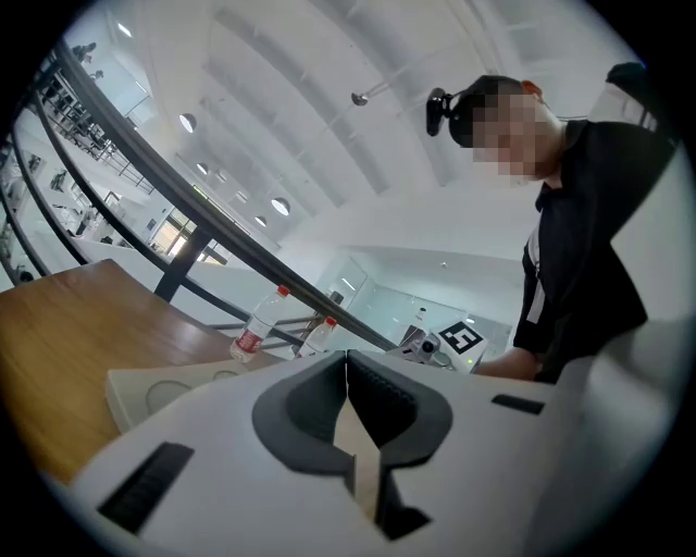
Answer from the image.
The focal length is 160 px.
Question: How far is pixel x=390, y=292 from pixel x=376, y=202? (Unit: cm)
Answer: 217.6cm

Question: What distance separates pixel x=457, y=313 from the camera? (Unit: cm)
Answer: 275.9cm

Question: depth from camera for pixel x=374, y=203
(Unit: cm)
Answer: 328.0cm

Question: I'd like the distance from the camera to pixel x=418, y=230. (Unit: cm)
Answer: 210.3cm

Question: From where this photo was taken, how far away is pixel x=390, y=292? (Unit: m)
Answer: 4.051m

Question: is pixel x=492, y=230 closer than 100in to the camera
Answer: yes

